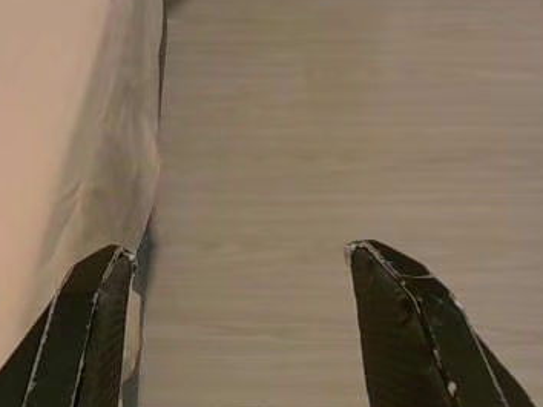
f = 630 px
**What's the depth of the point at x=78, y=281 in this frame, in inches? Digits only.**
3.7

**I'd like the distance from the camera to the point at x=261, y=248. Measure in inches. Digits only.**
40.4

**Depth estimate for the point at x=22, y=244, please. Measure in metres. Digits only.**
0.485

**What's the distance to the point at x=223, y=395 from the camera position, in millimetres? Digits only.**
884

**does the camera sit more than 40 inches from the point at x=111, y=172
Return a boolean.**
false

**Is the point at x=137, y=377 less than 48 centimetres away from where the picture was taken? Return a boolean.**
false

